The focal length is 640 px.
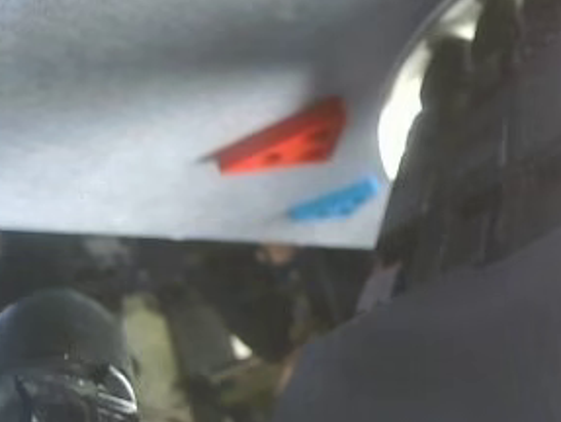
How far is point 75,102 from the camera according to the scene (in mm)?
181

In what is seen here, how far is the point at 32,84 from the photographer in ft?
0.547

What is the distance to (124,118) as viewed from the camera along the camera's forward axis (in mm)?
198

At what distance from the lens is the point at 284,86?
0.687 feet

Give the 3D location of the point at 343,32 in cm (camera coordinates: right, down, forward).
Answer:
(1.8, -5.2, 18.4)

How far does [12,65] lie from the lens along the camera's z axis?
155 mm

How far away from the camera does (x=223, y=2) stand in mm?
154

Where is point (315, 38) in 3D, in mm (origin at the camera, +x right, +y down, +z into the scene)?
(10, -49, 182)

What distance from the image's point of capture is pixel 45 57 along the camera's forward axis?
15.6cm

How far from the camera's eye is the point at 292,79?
0.206 metres

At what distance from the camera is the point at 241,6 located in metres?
0.158
